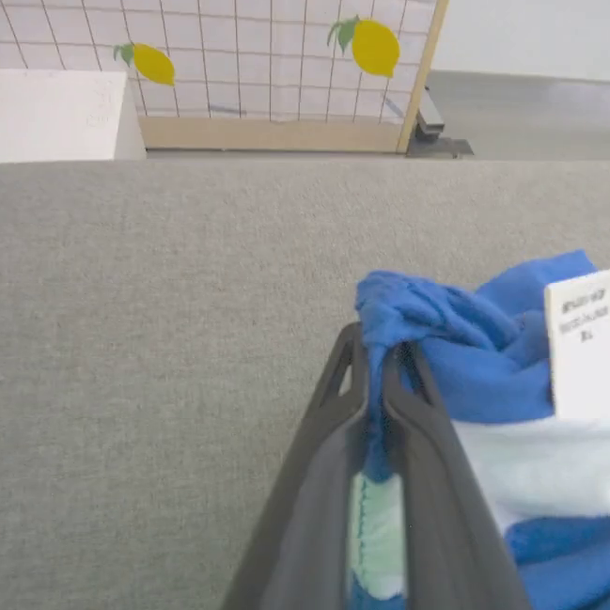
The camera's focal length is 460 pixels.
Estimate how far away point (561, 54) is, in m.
0.977
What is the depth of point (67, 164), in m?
0.269
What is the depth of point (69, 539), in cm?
15.2
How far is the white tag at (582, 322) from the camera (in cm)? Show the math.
Actual size: about 2.7 cm
Edges: (579, 277), (588, 396)
Size in pixels = sqrt((588 - 579)^2 + (396 - 277)^2) = 119 px
Distance = focal length * actual size / size in pixels = 460 * 2.7 / 119 = 10.4 cm
